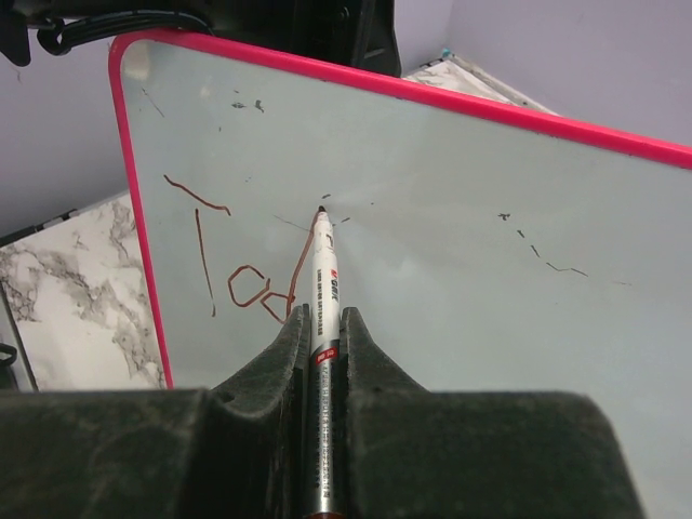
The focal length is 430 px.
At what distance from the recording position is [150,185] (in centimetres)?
21.8

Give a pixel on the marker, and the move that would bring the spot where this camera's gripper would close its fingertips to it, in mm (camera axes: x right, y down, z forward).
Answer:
[321,291], offset (-4, -10, -3)

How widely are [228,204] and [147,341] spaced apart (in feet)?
0.852

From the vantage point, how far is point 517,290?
180mm

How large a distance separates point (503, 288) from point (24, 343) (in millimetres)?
439

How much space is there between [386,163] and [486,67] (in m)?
0.658

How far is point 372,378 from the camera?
8.5cm

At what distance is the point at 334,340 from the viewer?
0.404ft

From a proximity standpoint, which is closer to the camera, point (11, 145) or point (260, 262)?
point (260, 262)

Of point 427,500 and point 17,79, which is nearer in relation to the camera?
point 427,500

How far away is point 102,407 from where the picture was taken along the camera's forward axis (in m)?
0.034

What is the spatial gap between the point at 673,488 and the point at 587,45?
0.567 meters

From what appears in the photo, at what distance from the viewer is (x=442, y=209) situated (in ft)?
0.566

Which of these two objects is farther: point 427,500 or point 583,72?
point 583,72

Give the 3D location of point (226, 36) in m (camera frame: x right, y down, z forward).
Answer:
(-0.054, -0.099, 0.183)

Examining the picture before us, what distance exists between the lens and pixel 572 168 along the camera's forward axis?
0.486 ft

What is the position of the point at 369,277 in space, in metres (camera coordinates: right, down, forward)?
(0.009, 0.007, 0.204)

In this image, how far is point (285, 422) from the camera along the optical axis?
6.9cm
